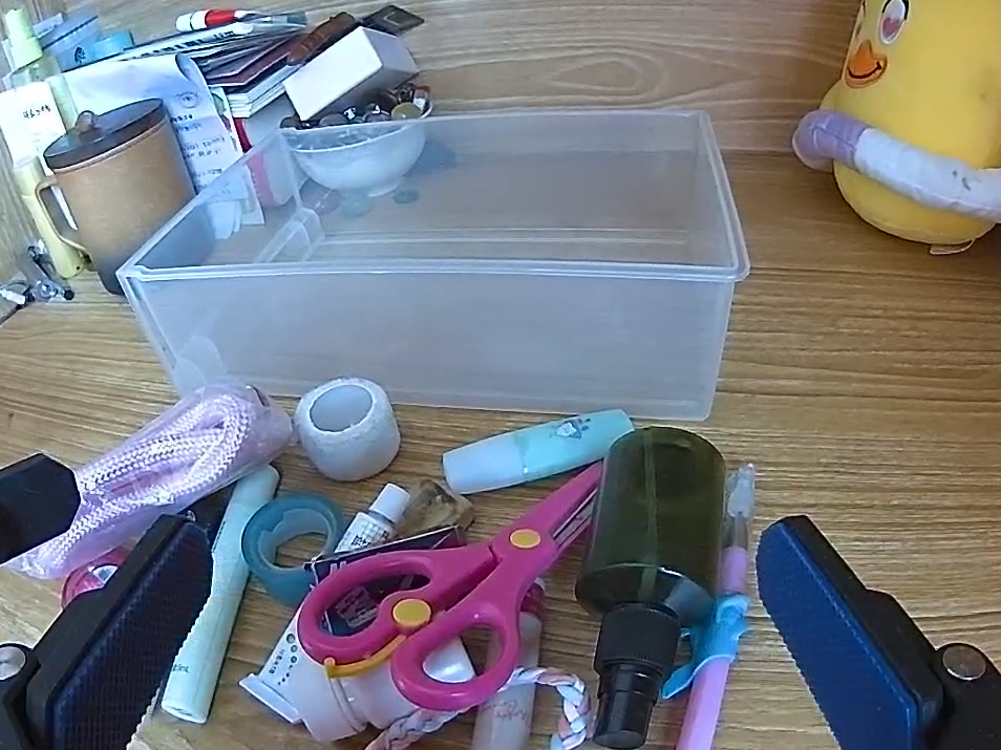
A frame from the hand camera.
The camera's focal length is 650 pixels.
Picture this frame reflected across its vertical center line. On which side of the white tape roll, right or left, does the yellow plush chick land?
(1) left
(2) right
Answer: 1
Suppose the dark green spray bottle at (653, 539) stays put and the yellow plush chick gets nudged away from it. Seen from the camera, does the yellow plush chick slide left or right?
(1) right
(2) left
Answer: 1
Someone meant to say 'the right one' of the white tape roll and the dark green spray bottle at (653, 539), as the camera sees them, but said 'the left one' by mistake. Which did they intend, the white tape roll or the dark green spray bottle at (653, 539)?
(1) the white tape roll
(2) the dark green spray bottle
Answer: 2
